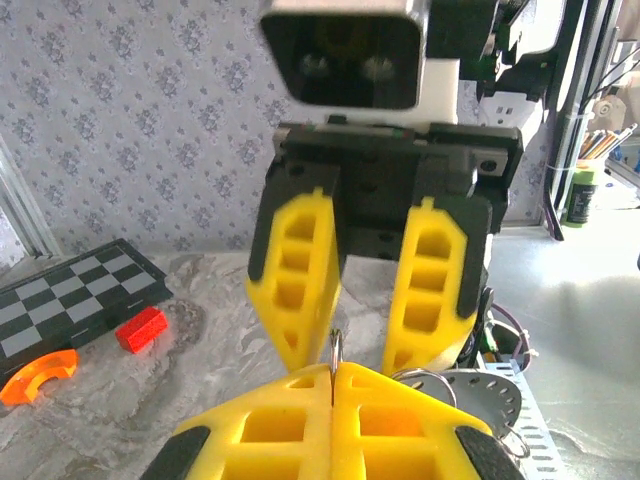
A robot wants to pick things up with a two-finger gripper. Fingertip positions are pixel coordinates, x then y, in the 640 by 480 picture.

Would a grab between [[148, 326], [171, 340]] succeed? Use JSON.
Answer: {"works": false, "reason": "finger_hits_object"}

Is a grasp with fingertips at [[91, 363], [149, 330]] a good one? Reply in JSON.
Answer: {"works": false, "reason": "finger_hits_object"}

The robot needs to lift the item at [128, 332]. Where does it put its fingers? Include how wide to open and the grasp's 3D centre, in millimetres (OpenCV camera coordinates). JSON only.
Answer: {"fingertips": [[119, 353], [172, 319]], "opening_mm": 81, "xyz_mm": [-250, 134, 547]}

